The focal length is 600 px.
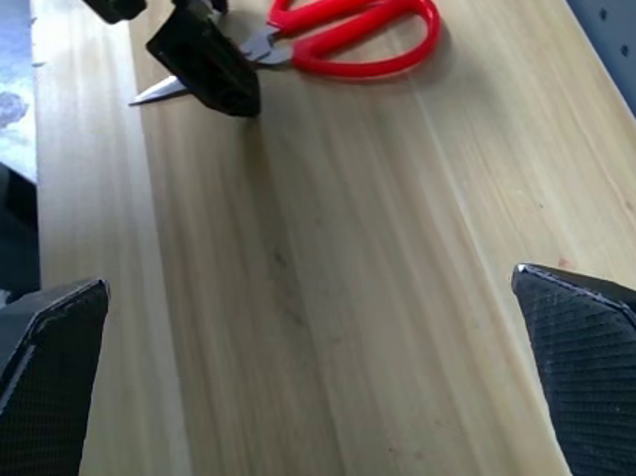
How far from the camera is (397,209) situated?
273 millimetres

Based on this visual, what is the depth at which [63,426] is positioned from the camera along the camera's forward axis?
7.6 cm

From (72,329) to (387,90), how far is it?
0.248 metres

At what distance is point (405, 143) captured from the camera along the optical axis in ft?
0.951

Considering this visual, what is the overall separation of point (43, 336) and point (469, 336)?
20.1 centimetres

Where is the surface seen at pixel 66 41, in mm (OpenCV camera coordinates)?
(-135, -106, 313)

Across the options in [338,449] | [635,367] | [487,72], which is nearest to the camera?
[635,367]

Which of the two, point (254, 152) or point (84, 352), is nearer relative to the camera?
point (84, 352)

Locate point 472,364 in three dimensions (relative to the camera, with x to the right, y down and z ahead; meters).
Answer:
(0.061, 0.050, 0.243)

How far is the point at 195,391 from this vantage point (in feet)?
0.760

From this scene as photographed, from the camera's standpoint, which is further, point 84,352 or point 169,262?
point 169,262

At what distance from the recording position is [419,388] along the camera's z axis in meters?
0.237

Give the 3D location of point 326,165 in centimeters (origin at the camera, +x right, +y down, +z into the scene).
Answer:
(0.4, -3.4, 28.3)

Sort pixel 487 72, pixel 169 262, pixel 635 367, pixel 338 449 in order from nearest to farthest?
pixel 635 367
pixel 338 449
pixel 169 262
pixel 487 72

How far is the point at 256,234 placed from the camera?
265 mm

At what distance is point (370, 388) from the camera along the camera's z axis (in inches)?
9.29

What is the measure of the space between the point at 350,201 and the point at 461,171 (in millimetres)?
54

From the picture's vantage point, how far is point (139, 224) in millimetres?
265

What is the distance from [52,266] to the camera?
25.6 centimetres

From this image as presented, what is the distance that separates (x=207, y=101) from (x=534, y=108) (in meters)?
0.157

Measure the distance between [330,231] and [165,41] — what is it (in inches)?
4.17

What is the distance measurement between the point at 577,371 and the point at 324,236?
182 millimetres

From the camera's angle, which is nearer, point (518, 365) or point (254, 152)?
point (518, 365)
